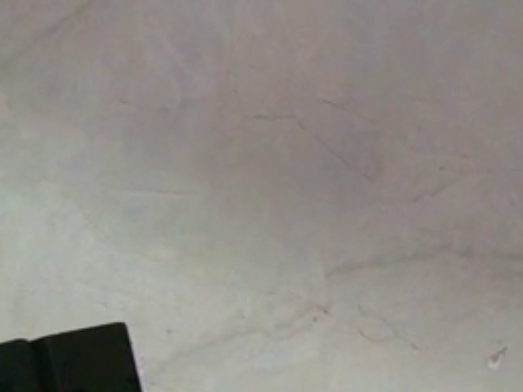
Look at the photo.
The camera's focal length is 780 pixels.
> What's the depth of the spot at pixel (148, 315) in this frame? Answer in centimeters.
44.9
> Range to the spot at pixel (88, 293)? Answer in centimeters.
48.3
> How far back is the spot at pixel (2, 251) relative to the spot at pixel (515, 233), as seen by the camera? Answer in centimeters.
21.8
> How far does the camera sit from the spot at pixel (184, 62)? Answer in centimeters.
46.7
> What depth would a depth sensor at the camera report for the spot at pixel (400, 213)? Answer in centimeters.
36.1
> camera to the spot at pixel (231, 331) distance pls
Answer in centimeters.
41.0
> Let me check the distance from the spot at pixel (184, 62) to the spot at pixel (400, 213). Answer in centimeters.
17.5
